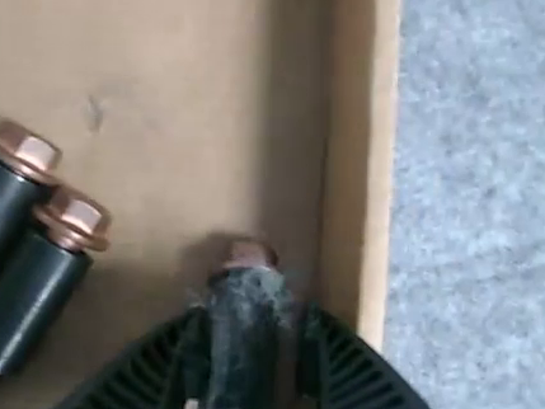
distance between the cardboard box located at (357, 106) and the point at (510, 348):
3 inches
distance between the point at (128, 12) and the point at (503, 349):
6 inches
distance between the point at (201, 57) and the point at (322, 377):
4 inches
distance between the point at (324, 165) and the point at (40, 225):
3 inches
